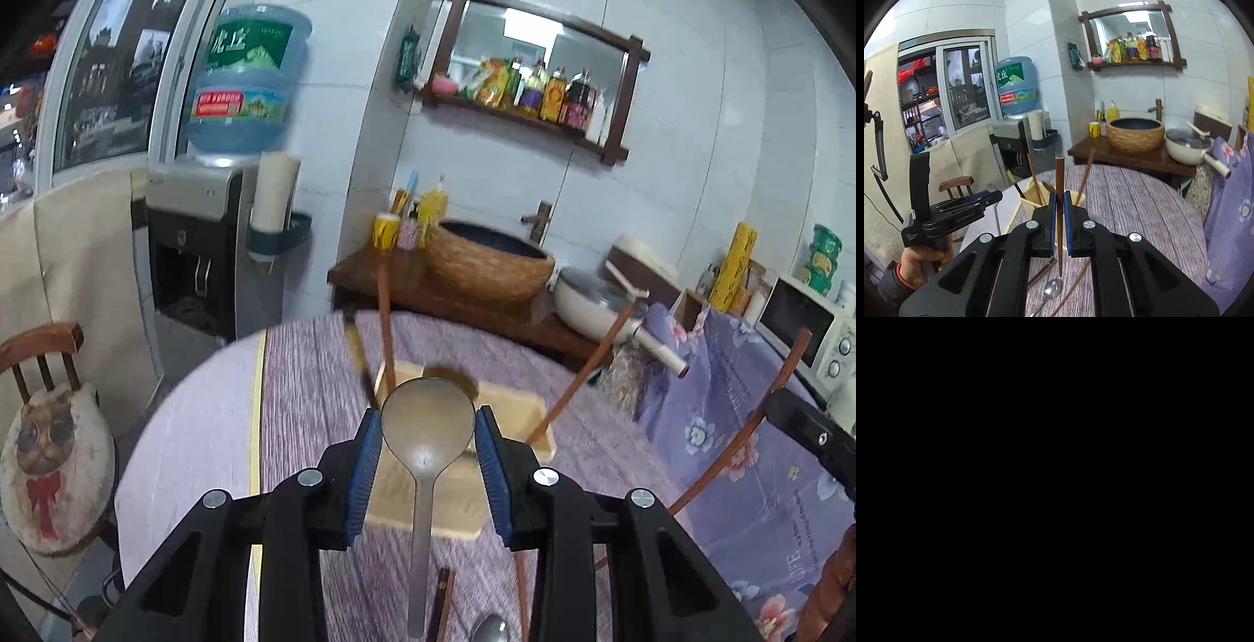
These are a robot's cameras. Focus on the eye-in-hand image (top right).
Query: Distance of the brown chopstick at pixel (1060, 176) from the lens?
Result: 11.8 cm
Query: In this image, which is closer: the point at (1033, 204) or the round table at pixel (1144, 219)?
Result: the point at (1033, 204)
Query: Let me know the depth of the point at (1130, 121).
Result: 95.9 cm
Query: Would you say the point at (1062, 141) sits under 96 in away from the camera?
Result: yes
